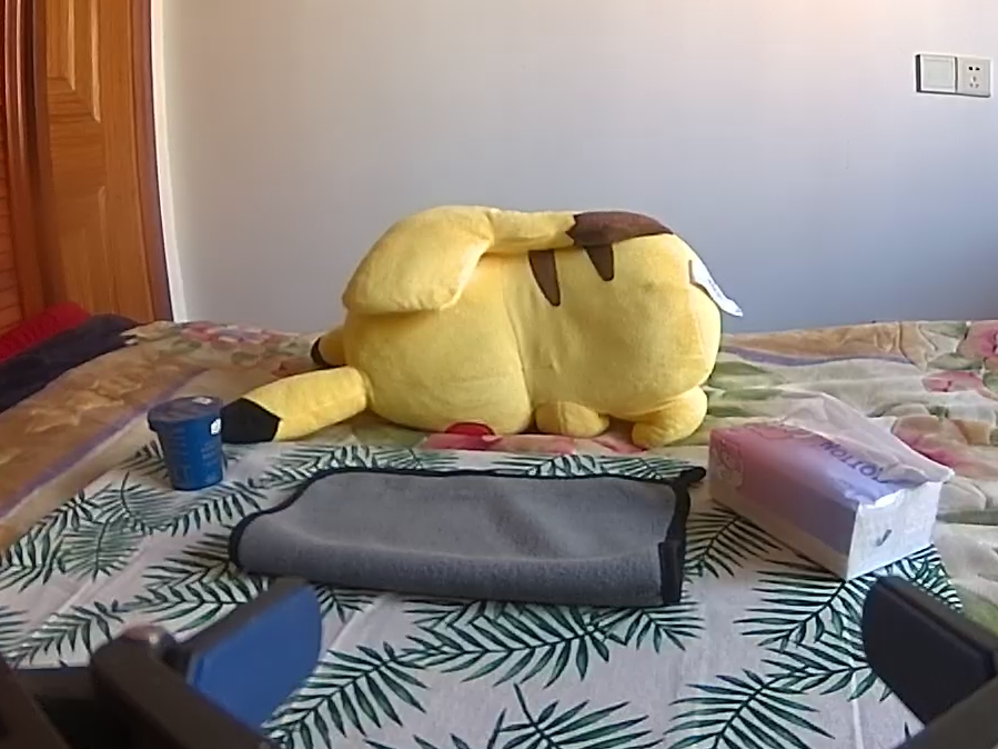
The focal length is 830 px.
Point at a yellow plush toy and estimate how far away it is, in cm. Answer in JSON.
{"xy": [502, 321], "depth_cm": 79.0}
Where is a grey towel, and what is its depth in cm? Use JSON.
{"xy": [410, 532], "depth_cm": 54.9}
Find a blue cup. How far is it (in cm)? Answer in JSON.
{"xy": [188, 427], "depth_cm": 61.4}
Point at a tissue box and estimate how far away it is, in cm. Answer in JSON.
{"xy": [854, 512], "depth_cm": 48.1}
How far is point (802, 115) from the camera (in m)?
1.649
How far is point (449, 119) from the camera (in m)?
1.767
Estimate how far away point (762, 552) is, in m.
0.535
